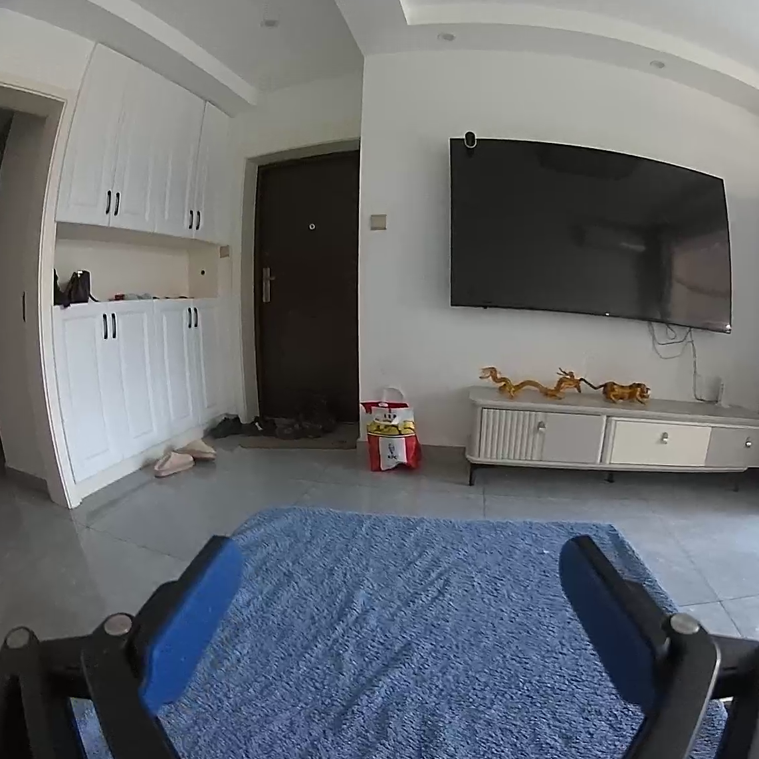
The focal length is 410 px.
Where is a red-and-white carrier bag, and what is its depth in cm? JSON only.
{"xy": [393, 443], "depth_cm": 197.4}
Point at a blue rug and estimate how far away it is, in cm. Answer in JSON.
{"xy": [408, 671], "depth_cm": 33.5}
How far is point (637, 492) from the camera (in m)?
1.71
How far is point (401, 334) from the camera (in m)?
2.06
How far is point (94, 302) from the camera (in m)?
1.52
